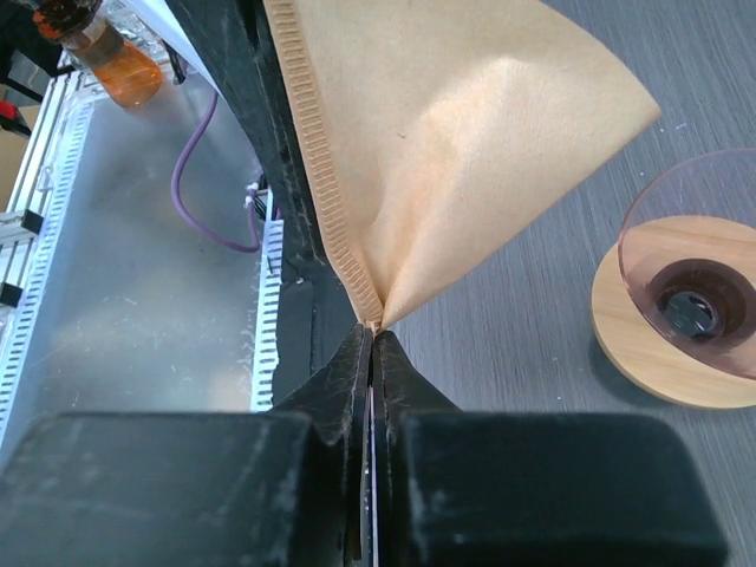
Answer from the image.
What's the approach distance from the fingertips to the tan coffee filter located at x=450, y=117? 3.8 cm.
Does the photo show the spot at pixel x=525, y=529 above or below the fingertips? Below.
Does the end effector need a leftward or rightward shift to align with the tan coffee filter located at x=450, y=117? Right.
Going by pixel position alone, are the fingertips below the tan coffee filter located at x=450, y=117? Yes.
